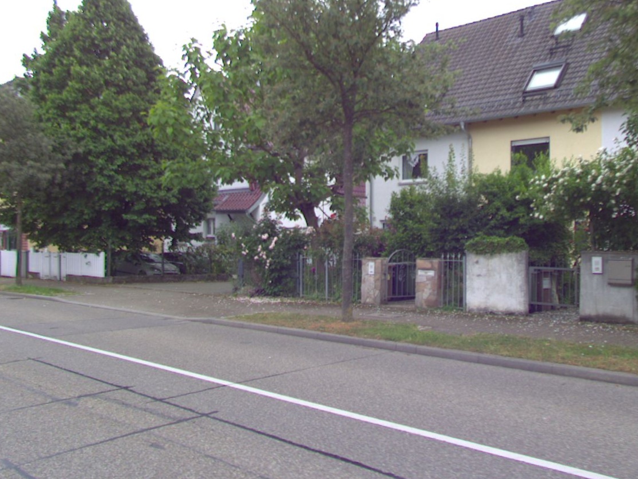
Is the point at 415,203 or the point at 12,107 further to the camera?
the point at 12,107

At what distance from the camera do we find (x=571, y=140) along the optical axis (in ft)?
61.2

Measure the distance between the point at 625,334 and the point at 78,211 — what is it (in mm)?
19073

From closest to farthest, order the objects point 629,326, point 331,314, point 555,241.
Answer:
point 629,326, point 331,314, point 555,241

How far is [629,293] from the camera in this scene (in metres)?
9.40

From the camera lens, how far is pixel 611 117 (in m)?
17.8

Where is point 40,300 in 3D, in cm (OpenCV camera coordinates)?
(-814, 174, 1730)

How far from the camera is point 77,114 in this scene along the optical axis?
21223 millimetres

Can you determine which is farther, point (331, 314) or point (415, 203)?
point (415, 203)

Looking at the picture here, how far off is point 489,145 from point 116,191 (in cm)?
1366

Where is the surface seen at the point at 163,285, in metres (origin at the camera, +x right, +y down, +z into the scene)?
(-5.82, 1.68, 21.96)

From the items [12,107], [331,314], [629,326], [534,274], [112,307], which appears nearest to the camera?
[629,326]

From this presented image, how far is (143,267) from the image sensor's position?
2501 cm

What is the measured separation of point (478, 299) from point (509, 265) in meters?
0.95

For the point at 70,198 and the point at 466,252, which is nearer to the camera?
the point at 466,252

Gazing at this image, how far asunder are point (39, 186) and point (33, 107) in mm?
5245

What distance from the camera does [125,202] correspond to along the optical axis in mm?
25647

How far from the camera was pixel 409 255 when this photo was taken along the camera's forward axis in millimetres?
14852

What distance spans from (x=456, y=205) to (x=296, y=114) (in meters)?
4.27

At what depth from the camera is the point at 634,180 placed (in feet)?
28.7

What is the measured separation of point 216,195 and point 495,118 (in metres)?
12.3

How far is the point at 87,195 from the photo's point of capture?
22135 millimetres

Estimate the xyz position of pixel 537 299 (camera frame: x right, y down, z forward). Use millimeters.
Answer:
(4092, 1085, 10496)
